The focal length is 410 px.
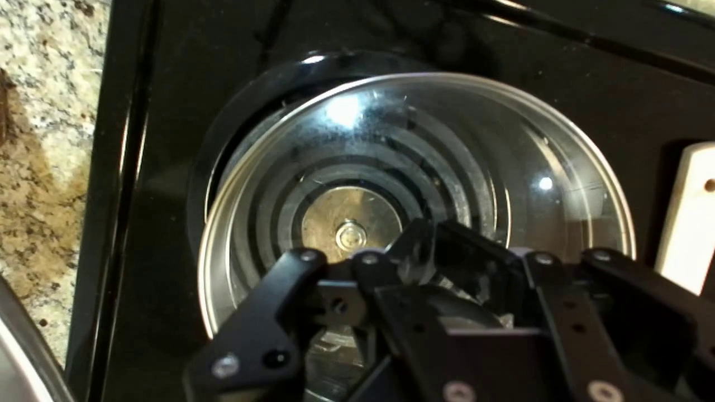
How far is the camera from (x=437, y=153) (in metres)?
0.201

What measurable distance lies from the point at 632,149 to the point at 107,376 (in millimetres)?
333

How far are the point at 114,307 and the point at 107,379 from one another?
0.173ft

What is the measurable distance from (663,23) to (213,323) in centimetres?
25.4

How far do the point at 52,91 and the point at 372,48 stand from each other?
0.219 meters

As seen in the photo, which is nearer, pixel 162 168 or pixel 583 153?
pixel 583 153

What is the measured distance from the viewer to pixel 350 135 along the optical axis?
203 millimetres

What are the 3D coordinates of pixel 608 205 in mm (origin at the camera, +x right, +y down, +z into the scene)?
(114, 1, 188)

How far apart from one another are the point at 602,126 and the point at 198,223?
0.722 ft

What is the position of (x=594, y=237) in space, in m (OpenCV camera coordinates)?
(0.113, 0.017, 0.198)

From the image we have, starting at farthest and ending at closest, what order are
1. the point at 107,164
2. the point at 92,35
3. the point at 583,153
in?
the point at 92,35 > the point at 107,164 > the point at 583,153

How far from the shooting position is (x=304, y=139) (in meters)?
0.204

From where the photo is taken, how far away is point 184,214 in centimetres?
23.0

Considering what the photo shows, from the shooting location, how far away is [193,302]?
244 mm

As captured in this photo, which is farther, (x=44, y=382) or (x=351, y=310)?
(x=44, y=382)

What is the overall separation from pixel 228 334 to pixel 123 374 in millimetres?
217

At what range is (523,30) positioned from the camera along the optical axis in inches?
7.81

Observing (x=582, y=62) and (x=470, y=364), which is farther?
(x=582, y=62)

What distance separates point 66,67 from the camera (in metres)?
0.266

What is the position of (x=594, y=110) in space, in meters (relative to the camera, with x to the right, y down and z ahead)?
(0.118, -0.046, 0.207)

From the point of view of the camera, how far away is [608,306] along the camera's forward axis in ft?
0.318

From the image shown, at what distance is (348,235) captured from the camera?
21.7 cm

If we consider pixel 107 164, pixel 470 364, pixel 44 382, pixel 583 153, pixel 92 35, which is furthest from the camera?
pixel 92 35
